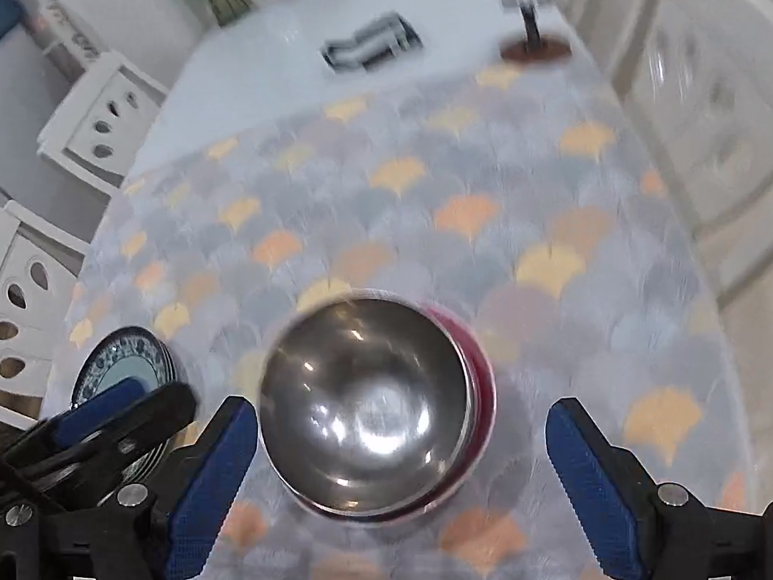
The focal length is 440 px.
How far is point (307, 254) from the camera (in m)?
0.416
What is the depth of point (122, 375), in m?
0.402
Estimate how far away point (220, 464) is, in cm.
9.0
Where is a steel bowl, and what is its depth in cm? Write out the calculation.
Position in the image: (368, 399)
Edge pixels: (285, 329), (451, 489)
Size in the image = √((451 − 285)² + (489 − 329)²) = 231 px
Real size ≈ 12.6 cm
Depth = focal length × real size ÷ size in the image = 440 × 12.6 ÷ 231 = 24.0 cm
